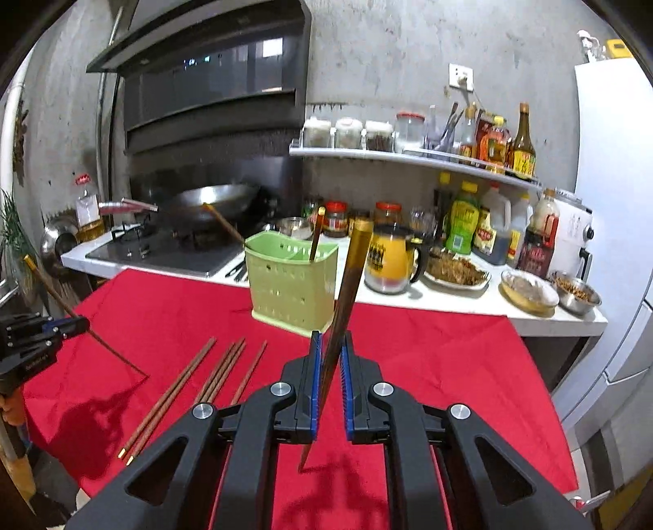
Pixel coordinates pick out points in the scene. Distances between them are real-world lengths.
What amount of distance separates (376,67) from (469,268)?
69.4cm

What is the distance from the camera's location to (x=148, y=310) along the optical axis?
1.370 ft

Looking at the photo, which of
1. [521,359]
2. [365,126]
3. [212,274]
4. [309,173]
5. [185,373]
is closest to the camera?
[185,373]

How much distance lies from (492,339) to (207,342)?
0.50 metres

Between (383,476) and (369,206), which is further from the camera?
(369,206)

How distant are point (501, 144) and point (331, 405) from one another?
2.658 ft

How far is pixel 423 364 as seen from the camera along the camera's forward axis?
34.4 cm

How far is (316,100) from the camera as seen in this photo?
0.68 meters

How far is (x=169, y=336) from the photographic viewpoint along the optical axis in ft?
1.19

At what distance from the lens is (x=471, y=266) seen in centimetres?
60.8

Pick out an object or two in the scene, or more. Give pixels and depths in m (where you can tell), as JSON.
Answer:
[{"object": "red tablecloth", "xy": [429, 367], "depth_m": 0.338}, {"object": "steel wok", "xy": [214, 200]}, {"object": "white countertop", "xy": [449, 306], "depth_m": 0.489}]

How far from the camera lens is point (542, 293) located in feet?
1.55

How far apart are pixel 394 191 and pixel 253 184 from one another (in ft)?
1.64

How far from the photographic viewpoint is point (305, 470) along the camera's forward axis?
0.20 meters

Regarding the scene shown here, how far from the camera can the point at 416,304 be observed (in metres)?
0.49

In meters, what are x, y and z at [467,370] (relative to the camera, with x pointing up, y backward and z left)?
(-0.142, -0.326, -0.213)

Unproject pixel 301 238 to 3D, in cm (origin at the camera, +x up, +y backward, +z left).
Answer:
(12.1, -76.0, 8.5)

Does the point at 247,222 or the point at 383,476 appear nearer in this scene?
the point at 383,476
